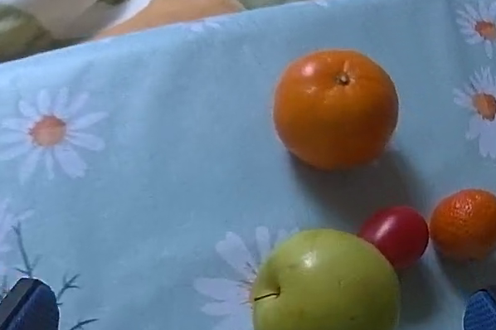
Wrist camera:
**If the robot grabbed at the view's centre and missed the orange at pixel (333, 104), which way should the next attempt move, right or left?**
Right.

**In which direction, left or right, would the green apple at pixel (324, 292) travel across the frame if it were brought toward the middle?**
Left.

